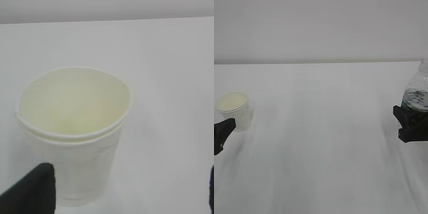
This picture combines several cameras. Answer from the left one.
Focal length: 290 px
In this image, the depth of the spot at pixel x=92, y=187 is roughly 20.9 cm.
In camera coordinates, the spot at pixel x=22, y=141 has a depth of 26.6 cm.
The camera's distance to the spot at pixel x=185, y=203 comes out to 22.5 cm.
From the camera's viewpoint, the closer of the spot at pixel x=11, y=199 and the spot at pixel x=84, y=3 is the spot at pixel x=11, y=199.
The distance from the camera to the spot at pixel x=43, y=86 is 20.5 cm.
